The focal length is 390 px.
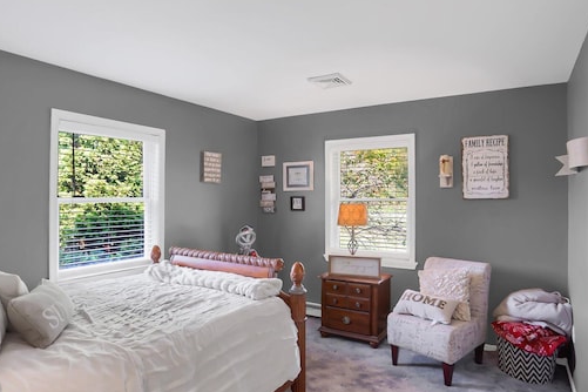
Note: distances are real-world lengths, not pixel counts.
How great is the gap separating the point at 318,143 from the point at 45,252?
3.02 m

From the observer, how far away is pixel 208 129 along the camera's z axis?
4.53 m

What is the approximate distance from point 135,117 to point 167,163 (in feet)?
1.79

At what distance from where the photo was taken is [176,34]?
2.54 metres

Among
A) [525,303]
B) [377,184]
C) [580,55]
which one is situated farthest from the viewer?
[377,184]

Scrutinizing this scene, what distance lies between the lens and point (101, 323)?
7.09ft

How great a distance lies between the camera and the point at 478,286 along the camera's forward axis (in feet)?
11.4

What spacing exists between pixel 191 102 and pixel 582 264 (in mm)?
3797

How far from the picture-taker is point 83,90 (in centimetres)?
332

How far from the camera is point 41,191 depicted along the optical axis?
10.1ft

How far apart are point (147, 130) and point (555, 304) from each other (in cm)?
390

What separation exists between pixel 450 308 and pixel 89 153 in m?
3.32

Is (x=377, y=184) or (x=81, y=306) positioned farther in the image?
(x=377, y=184)

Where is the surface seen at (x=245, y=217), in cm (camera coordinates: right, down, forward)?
(-61, 28, 505)

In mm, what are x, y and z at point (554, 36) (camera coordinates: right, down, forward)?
(1682, -1026, 2504)

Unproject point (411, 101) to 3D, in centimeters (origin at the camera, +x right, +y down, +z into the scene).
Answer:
(127, -102, 422)

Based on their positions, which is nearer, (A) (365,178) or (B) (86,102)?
(B) (86,102)

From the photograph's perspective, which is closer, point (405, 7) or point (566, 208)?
point (405, 7)

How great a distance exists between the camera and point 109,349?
1795 mm

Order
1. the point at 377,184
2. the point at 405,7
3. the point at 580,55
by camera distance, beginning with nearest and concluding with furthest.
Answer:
the point at 405,7 → the point at 580,55 → the point at 377,184

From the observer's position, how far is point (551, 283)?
3530mm

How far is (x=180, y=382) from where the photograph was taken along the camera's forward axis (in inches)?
75.2

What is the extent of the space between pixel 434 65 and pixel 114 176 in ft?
9.74
